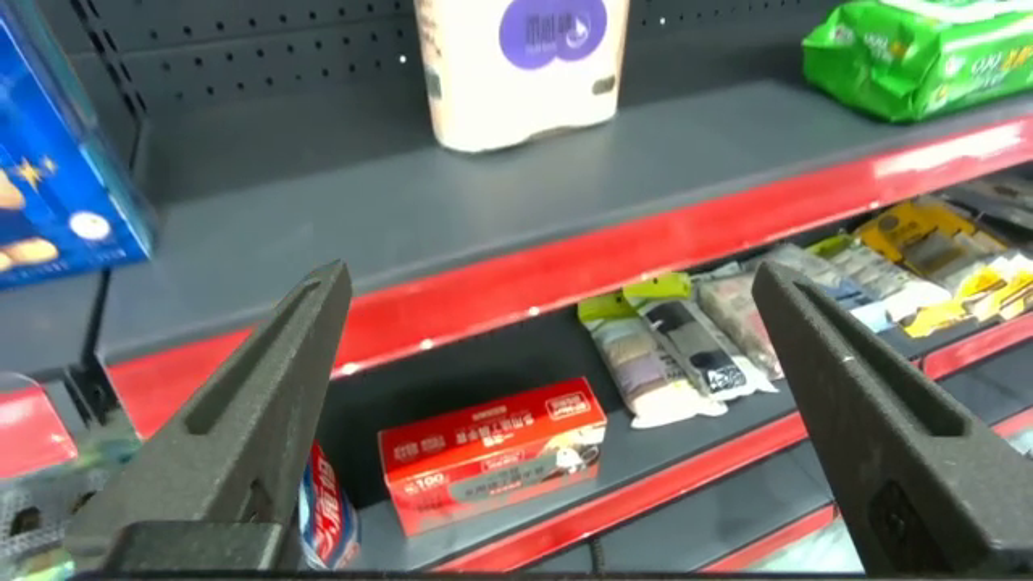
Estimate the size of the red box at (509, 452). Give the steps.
Physical size ~ 23.8 cm
Opposite edges: (388, 485), (605, 426)
Apparent size = sqrt((605 - 388)**2 + (485 - 426)**2) = 225 px
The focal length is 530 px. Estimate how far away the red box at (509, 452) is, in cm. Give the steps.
Distance from the camera = focal length * physical size / apparent size = 530 * 23.8 / 225 = 56.1 cm
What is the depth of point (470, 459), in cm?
54.4
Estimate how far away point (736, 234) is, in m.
0.37
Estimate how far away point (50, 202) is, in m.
0.28
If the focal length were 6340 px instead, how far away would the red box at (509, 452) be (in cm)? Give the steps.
Distance from the camera = focal length * physical size / apparent size = 6340 * 23.8 / 225 = 670.6 cm
